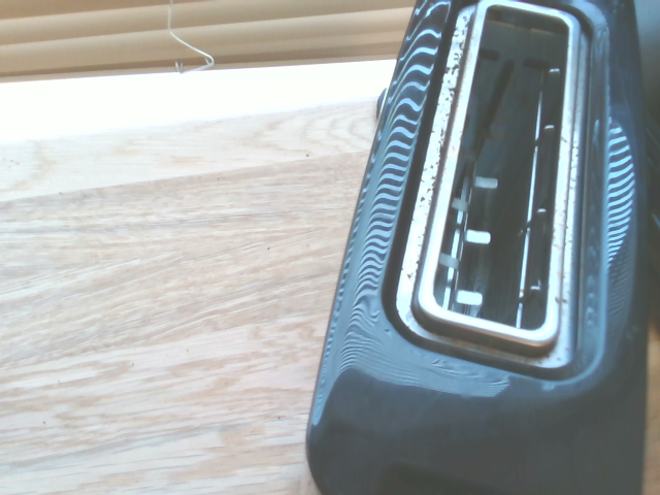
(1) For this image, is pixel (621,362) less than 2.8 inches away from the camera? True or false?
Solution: false
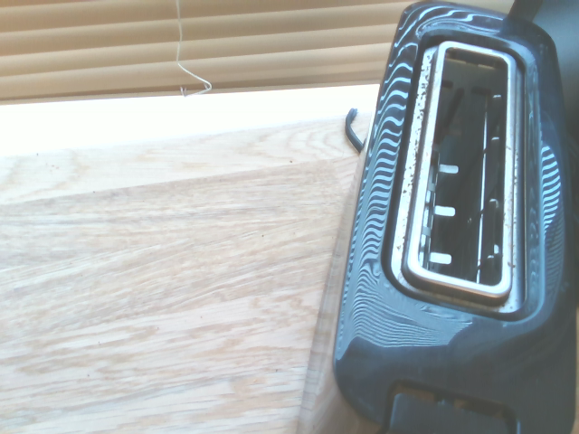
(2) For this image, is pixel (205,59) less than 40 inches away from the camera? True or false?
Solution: true
